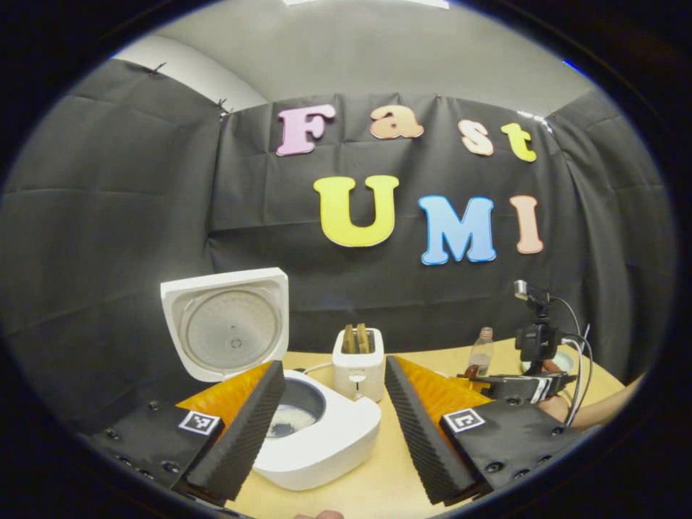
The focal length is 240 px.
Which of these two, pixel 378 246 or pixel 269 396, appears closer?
pixel 269 396

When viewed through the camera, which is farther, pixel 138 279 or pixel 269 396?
pixel 138 279

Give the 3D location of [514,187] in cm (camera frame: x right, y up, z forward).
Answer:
(85.7, 41.1, 87.6)

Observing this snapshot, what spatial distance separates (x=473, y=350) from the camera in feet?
1.661

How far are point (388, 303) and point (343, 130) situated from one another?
0.916m

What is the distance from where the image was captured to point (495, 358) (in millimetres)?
632

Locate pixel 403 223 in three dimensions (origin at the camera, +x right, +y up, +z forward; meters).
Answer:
(0.238, 0.167, 0.918)

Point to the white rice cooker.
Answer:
(330,450)

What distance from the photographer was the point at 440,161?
89.2cm

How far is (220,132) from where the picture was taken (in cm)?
92.9

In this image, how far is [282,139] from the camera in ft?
3.031

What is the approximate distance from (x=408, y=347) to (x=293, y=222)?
31.71 inches

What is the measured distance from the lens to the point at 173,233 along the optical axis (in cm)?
74.6

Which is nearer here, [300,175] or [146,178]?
[146,178]

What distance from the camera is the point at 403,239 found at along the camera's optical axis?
36.28 inches

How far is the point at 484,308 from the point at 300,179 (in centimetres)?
106.2

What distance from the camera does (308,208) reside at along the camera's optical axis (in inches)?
36.91

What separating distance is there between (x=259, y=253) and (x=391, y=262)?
0.561 metres
